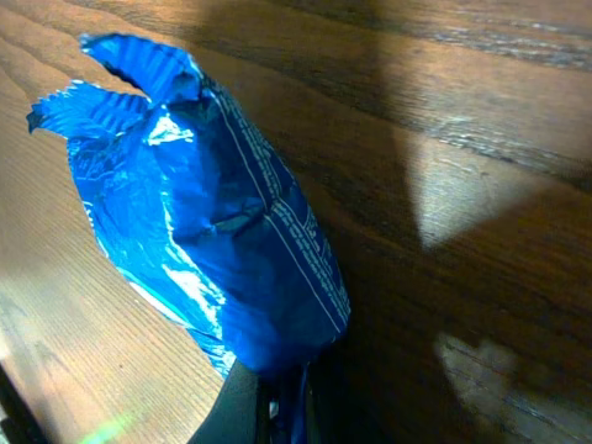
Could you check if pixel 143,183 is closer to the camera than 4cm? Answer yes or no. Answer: No.
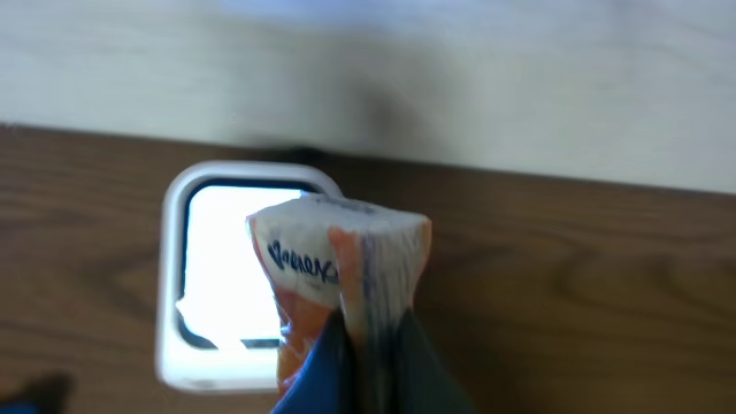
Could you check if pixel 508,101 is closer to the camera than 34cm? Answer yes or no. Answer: Yes.
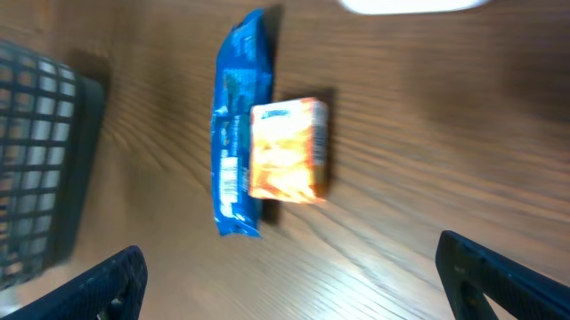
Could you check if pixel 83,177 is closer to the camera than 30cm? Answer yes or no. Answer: No.
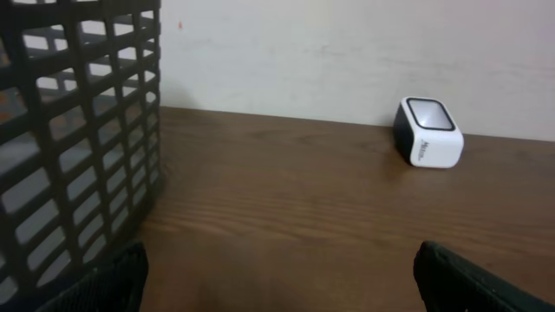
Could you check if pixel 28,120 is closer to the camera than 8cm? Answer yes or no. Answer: No.
